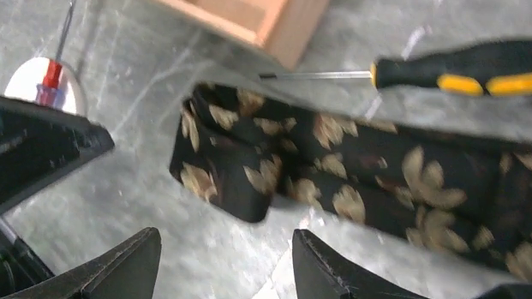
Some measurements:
range to the screwdriver at pixel (509, 67) from gripper tips: 147 millimetres
left/right shift for the pale wooden compartment tray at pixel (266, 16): right: 20 millimetres
